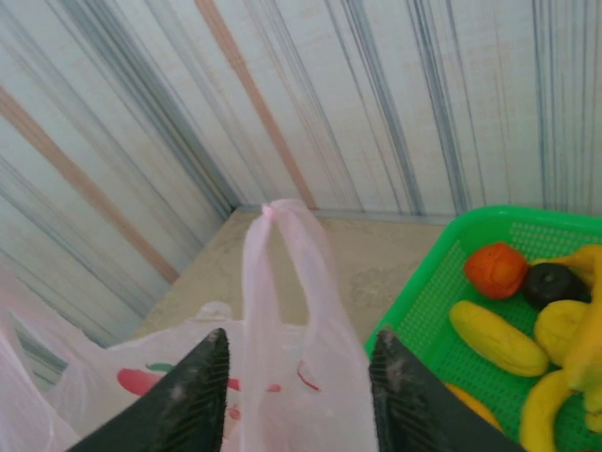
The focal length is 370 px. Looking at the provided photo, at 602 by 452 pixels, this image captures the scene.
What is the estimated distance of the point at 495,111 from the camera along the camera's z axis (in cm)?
51.2

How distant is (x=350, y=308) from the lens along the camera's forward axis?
0.611 meters

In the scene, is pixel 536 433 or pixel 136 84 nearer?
pixel 536 433

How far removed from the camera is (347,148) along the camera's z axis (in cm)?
70.6

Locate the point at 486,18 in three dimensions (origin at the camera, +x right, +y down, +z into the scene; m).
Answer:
(0.225, -0.246, 0.440)

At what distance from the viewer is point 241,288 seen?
0.768 m

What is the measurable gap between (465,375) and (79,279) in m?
0.771

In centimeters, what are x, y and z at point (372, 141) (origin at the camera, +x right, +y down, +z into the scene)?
(13.1, -14.6, 66.2)

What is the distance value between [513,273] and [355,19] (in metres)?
0.405

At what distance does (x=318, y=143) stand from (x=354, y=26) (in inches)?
9.61

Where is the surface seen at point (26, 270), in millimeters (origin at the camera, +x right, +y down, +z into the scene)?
(-540, 93, 729)

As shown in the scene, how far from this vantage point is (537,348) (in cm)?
39.7

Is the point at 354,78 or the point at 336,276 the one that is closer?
the point at 354,78

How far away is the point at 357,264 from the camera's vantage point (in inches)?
26.62

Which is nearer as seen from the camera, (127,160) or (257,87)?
(257,87)

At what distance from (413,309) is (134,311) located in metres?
0.707

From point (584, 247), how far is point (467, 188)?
22.8 cm

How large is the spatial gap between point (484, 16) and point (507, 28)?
0.099 ft

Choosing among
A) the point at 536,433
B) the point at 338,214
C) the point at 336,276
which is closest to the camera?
the point at 536,433

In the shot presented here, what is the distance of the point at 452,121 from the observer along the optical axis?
21.85 inches

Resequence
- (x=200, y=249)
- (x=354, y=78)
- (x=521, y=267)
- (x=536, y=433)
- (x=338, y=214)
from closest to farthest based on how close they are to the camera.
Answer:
(x=536, y=433), (x=521, y=267), (x=354, y=78), (x=338, y=214), (x=200, y=249)

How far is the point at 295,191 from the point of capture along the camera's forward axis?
2.912 feet

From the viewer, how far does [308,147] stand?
0.760 metres
